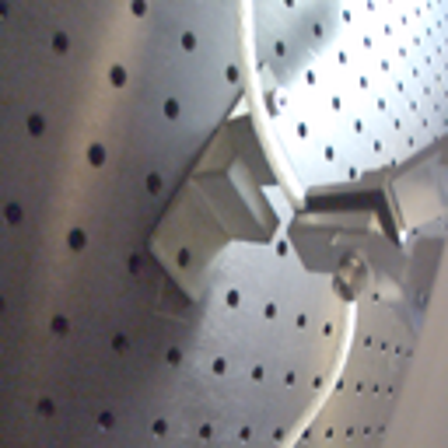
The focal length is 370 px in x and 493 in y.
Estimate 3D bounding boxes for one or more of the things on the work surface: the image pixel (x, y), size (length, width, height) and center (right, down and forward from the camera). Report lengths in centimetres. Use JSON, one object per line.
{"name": "gray metal bracket", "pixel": [222, 201], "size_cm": [5.3, 2.9, 2.9], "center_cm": [0.0, -0.3, 14.6]}

